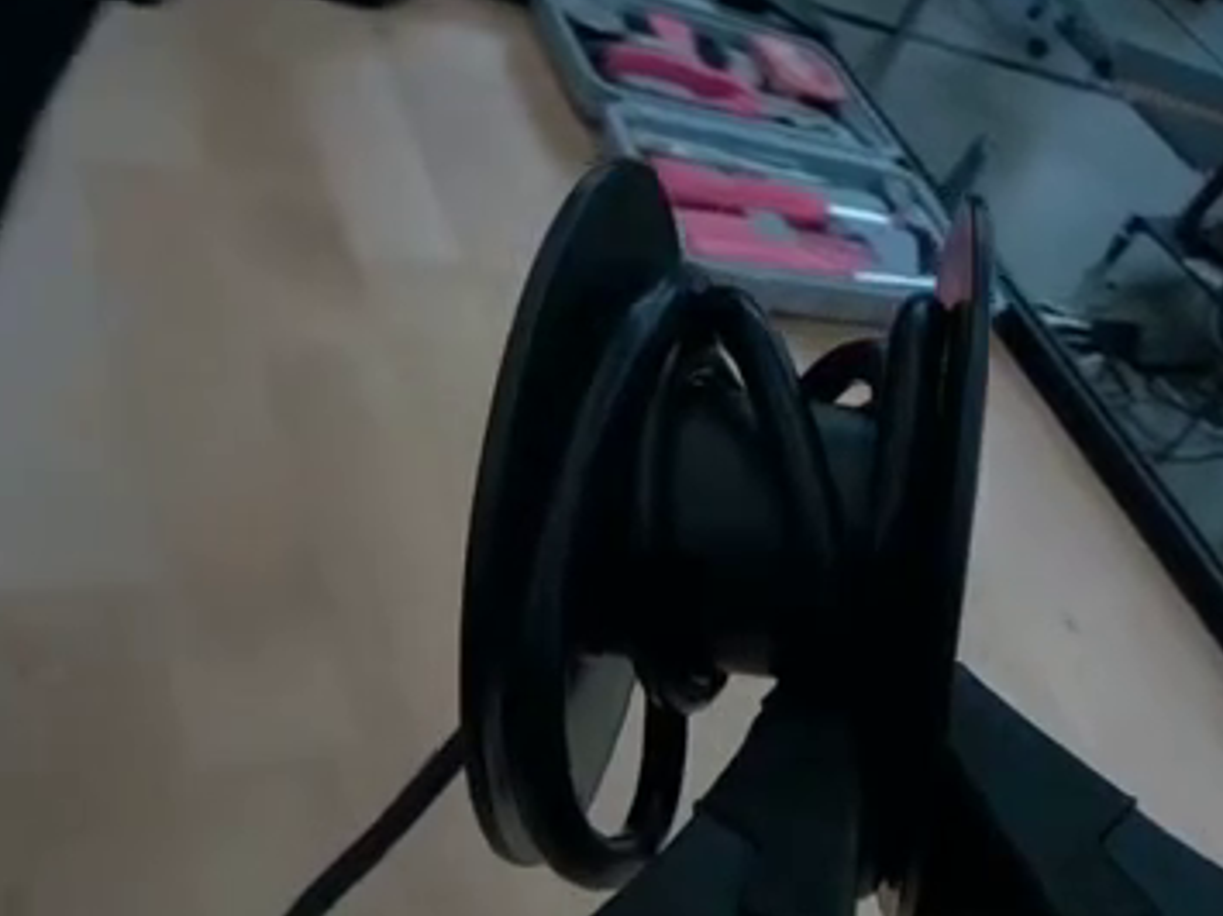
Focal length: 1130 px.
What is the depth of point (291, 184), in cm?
42.3
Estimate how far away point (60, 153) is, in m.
0.379
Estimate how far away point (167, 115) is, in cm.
41.6
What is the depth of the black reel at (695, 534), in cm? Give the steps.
Real span ≈ 4.3 cm
Edges: (473, 508), (962, 567)
Span in the image = sqrt((962 - 473)^2 + (567 - 508)^2) = 493 px
Distance = focal length * real span / span in the image = 1130 * 4.3 / 493 = 9.9 cm
